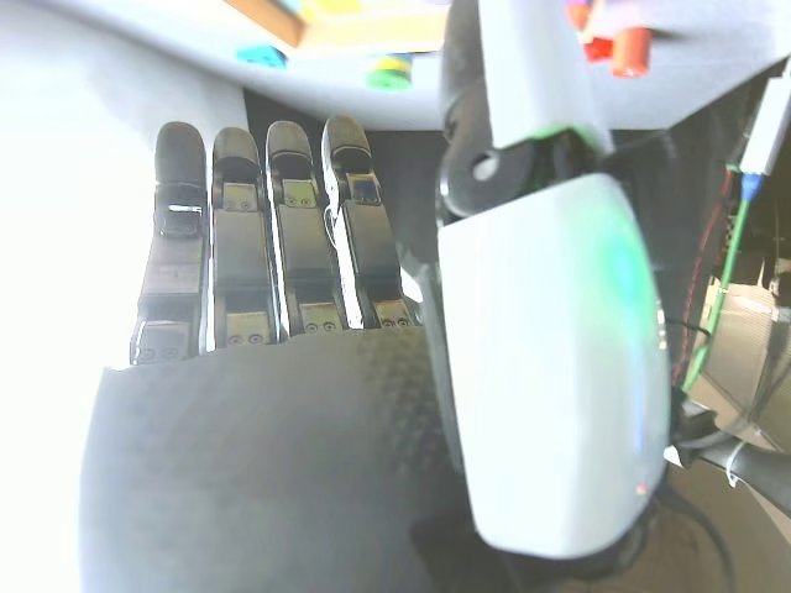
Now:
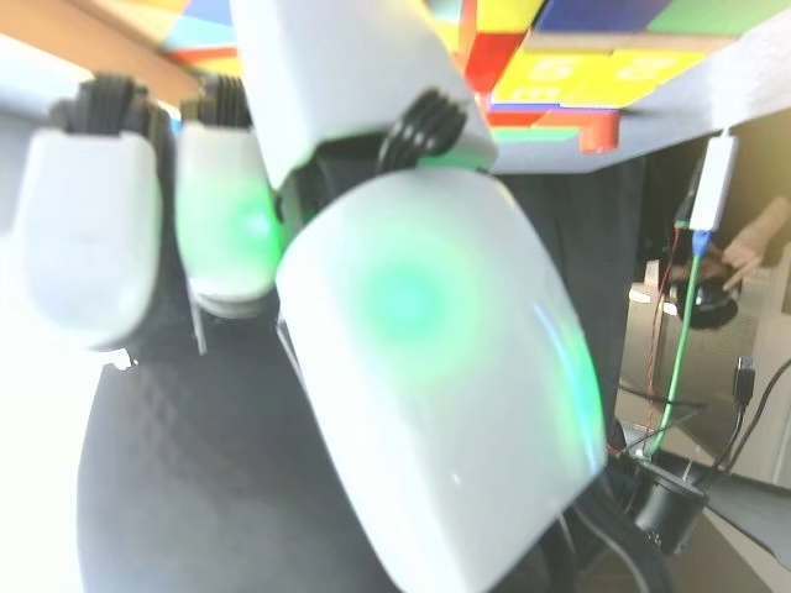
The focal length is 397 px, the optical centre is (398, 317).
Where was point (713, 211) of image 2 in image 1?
[767, 154]
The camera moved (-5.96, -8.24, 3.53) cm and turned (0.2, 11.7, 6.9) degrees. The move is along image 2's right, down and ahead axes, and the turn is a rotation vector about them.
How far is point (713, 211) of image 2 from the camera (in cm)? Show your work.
Match in image 1: (767, 154)
Lens distortion: too large to triangulate
Estimated depth ≈ 36.2 cm
